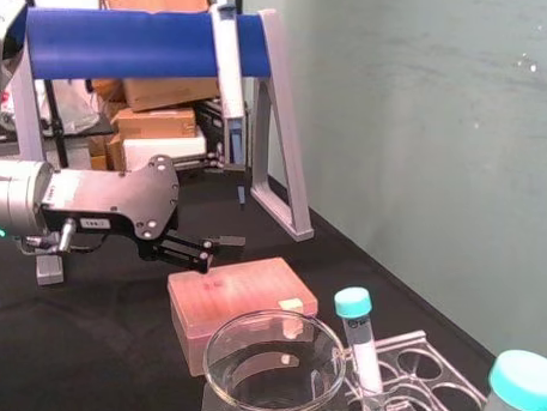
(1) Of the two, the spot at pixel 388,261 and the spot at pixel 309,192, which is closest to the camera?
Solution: spot at pixel 388,261
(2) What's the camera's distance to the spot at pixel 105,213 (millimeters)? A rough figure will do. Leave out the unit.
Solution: 329
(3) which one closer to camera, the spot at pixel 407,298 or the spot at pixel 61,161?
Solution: spot at pixel 407,298
